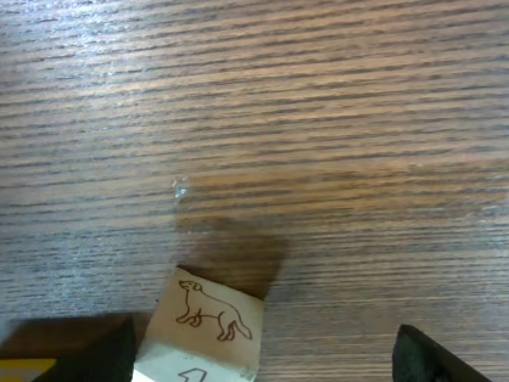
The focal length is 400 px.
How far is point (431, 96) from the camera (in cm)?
9.6
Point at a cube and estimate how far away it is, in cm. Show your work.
Location: (199, 352)
Endpoints: (144, 334), (255, 376)
Span in the image = √((255 - 144)² + (376 - 334)²) = 119 px
True span ≈ 3.1 cm
Depth = focal length · true span / span in the image = 400 · 3.1 / 119 = 10.4 cm
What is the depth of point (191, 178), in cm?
11.0
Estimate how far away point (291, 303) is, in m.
0.126
